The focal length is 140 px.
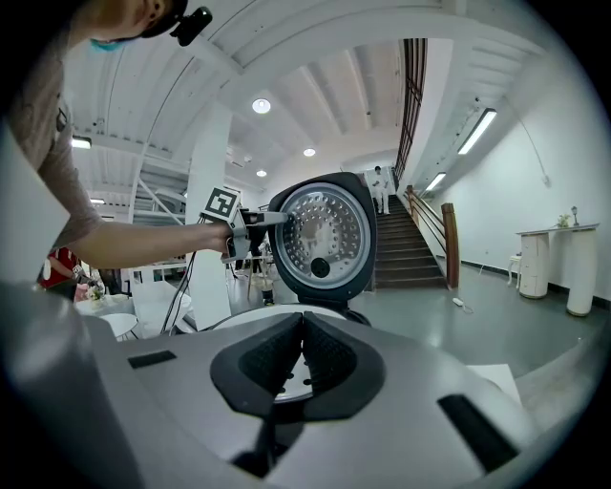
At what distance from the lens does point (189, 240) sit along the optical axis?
247 mm

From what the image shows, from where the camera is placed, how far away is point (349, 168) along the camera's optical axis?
21.543 feet

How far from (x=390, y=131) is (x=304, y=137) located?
13.549 feet

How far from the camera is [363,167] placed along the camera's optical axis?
628.1cm

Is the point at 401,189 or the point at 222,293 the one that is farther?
the point at 401,189

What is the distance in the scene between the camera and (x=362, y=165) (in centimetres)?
627.2

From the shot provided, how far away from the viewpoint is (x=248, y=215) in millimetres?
299

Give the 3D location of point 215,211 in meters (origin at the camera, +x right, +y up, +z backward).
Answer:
(-0.178, 0.061, -0.254)

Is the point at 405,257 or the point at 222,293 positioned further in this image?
the point at 405,257

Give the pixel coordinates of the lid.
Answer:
[321,239]

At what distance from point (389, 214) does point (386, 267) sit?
2388mm

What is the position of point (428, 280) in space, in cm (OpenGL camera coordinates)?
(201.5, -62.5, -191.6)

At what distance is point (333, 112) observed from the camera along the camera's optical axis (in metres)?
4.843

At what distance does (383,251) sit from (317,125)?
612.4cm

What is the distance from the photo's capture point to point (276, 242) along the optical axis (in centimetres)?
38.3

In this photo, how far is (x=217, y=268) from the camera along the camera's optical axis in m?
1.063

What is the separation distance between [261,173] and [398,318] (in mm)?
8474

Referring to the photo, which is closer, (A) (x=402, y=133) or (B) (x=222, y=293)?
(B) (x=222, y=293)
